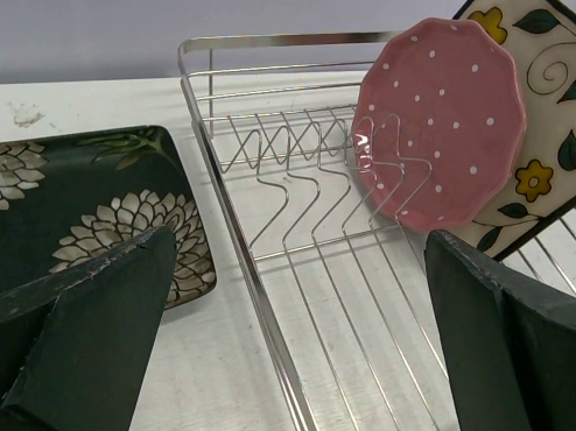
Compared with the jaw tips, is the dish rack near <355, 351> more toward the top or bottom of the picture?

bottom

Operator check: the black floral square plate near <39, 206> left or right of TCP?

left

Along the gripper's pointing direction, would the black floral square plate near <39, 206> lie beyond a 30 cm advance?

no

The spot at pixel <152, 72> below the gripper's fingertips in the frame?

no

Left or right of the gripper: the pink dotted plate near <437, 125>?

right

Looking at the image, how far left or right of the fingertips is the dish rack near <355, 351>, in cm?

right: 4.0 cm

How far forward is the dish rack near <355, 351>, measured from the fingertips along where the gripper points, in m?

~0.056 m

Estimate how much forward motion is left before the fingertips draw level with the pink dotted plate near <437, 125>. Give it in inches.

~9.1 in

